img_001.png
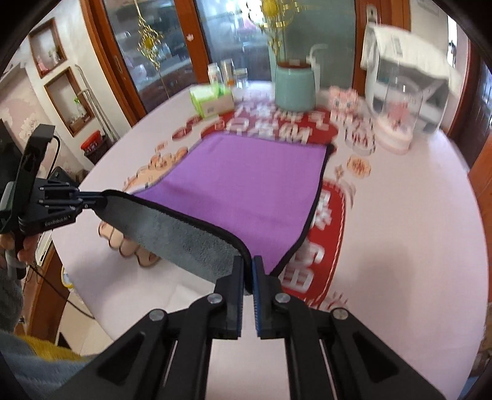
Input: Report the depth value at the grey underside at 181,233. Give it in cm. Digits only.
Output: 15.5
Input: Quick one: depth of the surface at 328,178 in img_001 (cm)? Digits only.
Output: 30.6
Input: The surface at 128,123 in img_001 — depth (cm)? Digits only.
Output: 124.6
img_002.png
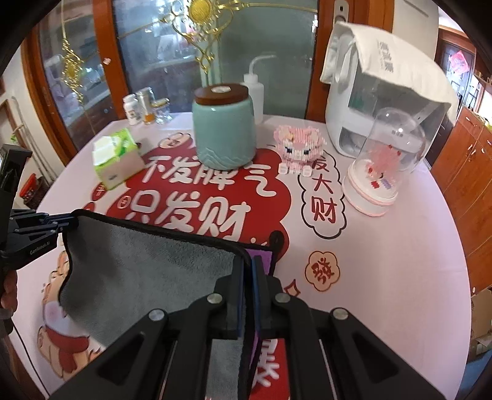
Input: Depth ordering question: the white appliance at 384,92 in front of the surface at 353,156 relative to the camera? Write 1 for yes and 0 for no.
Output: 1
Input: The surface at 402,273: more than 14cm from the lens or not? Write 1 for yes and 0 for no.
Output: 1
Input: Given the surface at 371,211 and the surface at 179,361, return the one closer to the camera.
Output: surface at 179,361
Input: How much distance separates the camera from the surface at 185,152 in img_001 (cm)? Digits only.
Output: 40.6
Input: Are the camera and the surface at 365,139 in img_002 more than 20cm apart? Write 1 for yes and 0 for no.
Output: 1
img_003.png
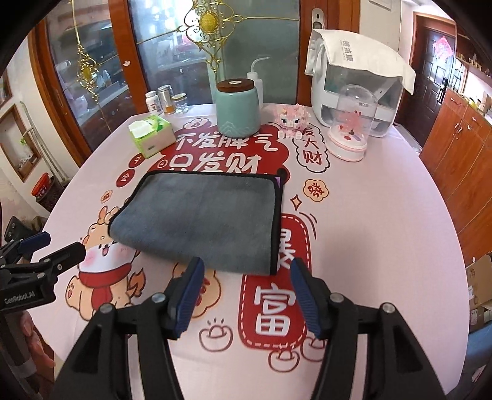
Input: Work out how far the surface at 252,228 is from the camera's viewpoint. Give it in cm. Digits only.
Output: 27.9
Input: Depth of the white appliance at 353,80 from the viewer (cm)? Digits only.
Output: 34.8
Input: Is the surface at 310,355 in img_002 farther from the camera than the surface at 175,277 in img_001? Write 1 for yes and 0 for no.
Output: 0
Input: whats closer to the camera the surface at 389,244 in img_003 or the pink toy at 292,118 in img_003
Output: surface at 389,244 in img_003
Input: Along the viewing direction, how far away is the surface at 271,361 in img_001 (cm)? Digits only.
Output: 16.9
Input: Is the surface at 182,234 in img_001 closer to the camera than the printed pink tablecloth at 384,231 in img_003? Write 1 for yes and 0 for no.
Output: 1
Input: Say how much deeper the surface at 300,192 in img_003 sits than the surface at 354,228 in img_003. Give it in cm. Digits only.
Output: 5.1
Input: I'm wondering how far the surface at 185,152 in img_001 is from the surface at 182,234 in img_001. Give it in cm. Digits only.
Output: 30.8
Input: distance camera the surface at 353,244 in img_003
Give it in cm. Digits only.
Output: 26.8
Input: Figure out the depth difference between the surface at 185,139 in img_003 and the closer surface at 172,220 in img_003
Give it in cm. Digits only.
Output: 17.0
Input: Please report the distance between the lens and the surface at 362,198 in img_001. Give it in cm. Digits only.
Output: 27.2
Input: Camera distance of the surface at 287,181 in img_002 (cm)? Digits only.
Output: 31.9
